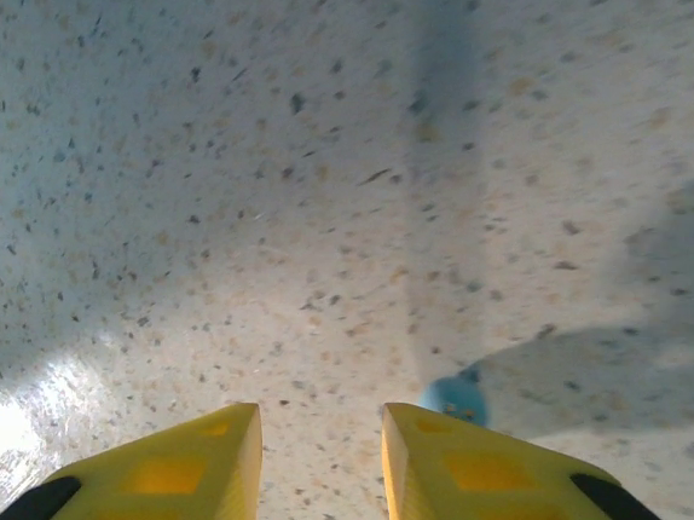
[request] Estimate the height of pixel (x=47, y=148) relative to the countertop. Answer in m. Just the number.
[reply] 0.000
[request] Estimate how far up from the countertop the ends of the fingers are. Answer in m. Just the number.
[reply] 0.024
